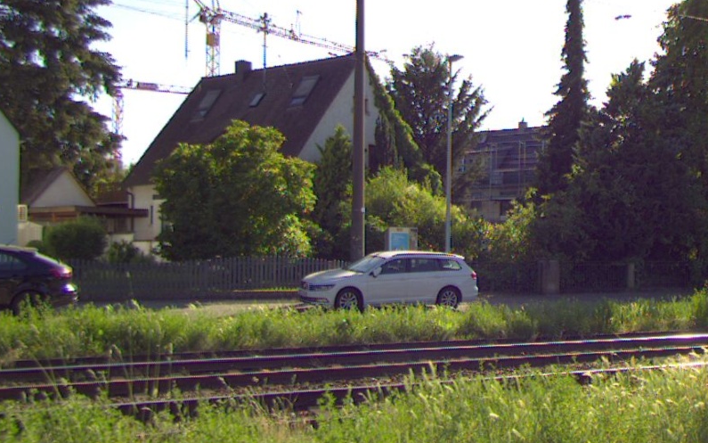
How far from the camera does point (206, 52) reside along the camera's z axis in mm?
82749

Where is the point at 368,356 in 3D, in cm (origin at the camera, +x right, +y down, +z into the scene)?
(22, 181, 1231)

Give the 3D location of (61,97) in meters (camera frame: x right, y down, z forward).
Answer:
(-14.92, -6.17, 48.47)

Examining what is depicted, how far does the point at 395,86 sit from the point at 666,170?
21.9m

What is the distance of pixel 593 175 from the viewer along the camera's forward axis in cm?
2954

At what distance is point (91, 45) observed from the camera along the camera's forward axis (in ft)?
174

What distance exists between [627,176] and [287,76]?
1820 cm

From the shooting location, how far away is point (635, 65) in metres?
34.3

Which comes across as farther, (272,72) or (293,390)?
(272,72)

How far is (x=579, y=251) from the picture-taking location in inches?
1192

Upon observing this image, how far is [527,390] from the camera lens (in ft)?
21.6

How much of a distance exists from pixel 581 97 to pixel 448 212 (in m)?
14.7

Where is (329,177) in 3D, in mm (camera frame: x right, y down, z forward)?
(-890, -1693, 36246)

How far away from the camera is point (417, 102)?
4982 centimetres

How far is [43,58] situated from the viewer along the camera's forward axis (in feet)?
156

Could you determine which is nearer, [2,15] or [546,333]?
[546,333]

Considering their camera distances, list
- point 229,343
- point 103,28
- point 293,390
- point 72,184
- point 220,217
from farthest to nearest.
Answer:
point 103,28
point 72,184
point 220,217
point 229,343
point 293,390

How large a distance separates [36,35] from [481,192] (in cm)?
3387

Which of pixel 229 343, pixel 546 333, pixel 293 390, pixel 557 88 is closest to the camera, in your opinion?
pixel 293 390

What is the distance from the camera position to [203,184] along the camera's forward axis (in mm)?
27658

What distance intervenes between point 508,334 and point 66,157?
1477 inches

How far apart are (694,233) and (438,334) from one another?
823 inches
